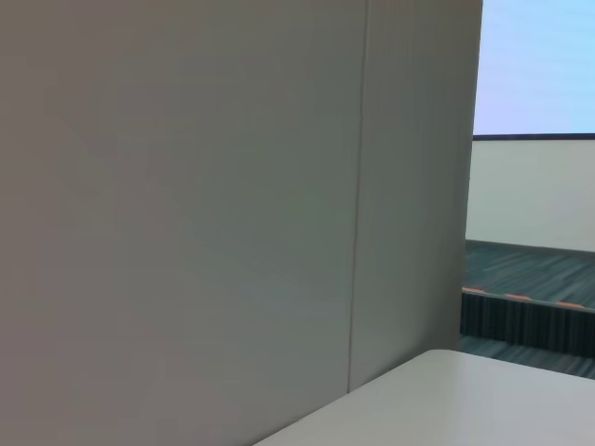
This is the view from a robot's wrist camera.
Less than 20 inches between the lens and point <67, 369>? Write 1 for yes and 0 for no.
1
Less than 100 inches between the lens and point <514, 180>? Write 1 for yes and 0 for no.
0
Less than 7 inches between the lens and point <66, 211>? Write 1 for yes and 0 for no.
0
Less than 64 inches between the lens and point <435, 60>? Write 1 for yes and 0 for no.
1
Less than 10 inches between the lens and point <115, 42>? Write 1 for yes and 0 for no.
0
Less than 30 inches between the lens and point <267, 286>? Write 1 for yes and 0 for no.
1
